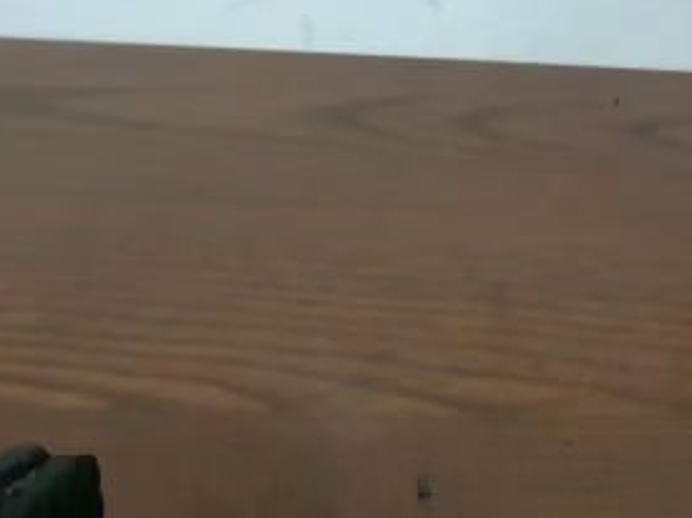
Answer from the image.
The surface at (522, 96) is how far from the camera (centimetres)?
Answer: About 54.9 centimetres.
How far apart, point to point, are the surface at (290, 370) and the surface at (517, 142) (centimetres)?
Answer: About 23.4 centimetres.
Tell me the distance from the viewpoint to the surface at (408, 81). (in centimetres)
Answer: About 57.0 centimetres.
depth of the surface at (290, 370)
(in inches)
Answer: About 13.5 inches.
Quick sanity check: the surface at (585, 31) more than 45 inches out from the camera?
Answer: Nope.
